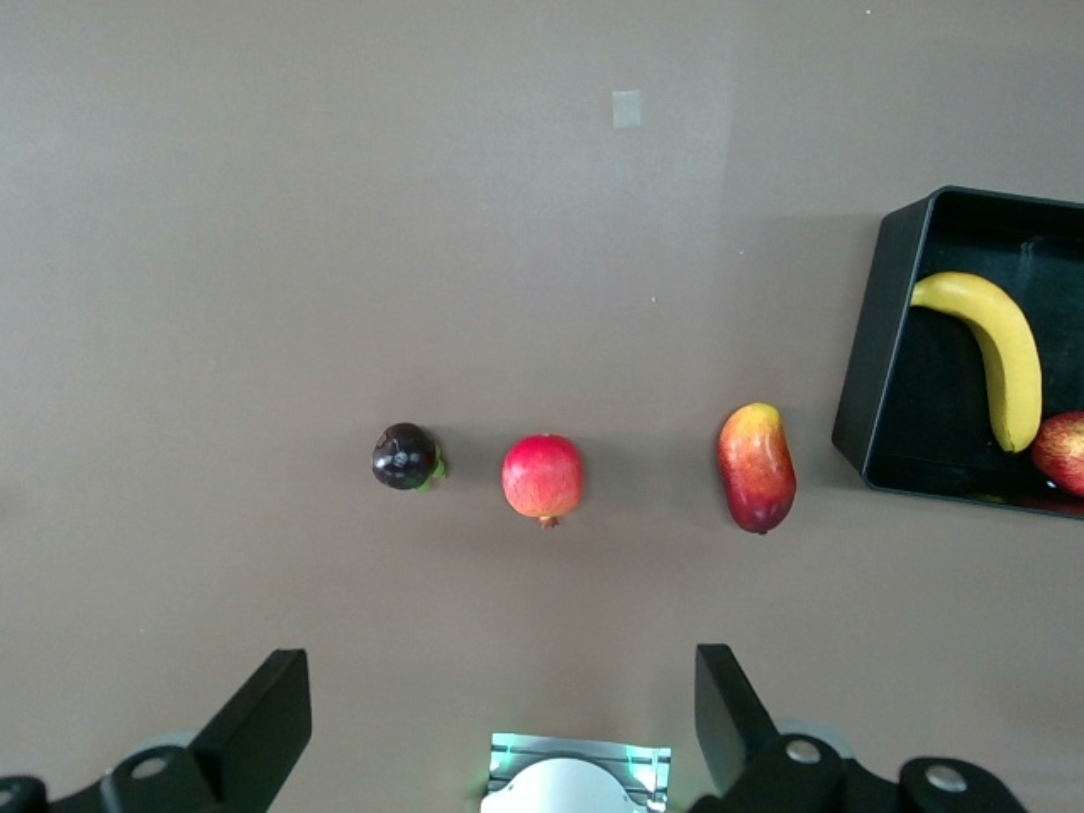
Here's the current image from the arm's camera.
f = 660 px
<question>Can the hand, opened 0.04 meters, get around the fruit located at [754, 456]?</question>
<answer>No.</answer>
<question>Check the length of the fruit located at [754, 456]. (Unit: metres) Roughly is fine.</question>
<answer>Roughly 0.11 meters.</answer>
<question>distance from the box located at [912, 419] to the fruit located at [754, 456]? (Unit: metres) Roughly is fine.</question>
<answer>Roughly 0.17 meters.</answer>
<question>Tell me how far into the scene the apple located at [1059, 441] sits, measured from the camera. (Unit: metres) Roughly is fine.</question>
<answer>Roughly 0.58 meters.</answer>
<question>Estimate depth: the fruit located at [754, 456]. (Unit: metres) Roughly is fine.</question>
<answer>Roughly 0.58 meters.</answer>
